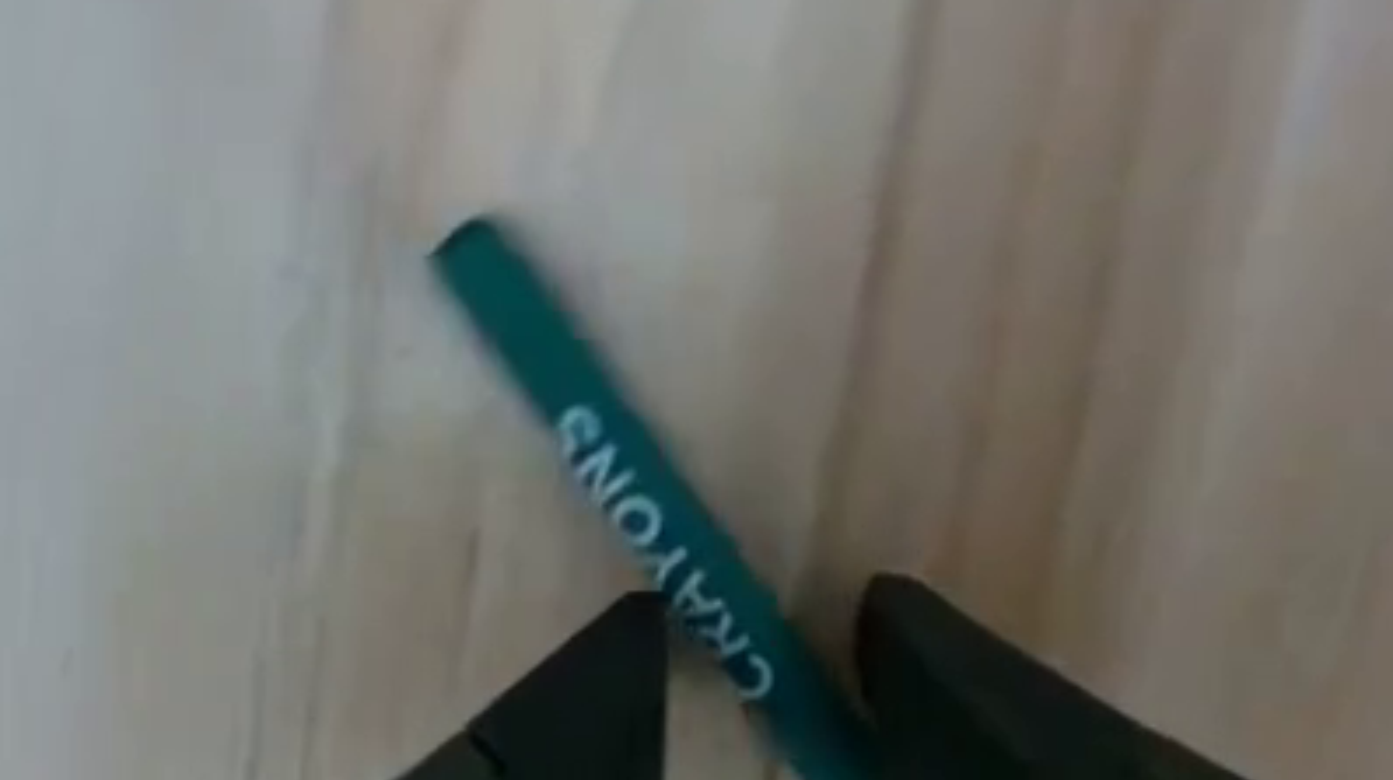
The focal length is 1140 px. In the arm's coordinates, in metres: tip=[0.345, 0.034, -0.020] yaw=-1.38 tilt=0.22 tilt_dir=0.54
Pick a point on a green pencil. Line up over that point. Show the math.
Green pencil: pixel (663, 547)
Going straight down, the gripper lands at: (778, 648)
Offset right in the picture ≈ -0.010 m
Offset up in the picture ≈ 0.012 m
Picture right, in the arm's axes = (cos(yaw), sin(yaw)) = (cos(-1.38), sin(-1.38)) = (0.190, -0.982)
Picture up, in the arm's axes = (-sin(yaw), cos(yaw)) = (0.982, 0.190)
Move = offset right × picture right + offset up × picture up = -0.010 × (0.190, -0.982) + 0.012 × (0.982, 0.190) = (0.010, 0.012) m
New position = tip + move = (0.345, 0.034) + (0.010, 0.012) = (0.355, 0.046) m
Length of the move = √(0.010² + 0.012²) = 0.016 m
Lined up before moving (within 0.02 m)? 0.016 < 0.02, so yes
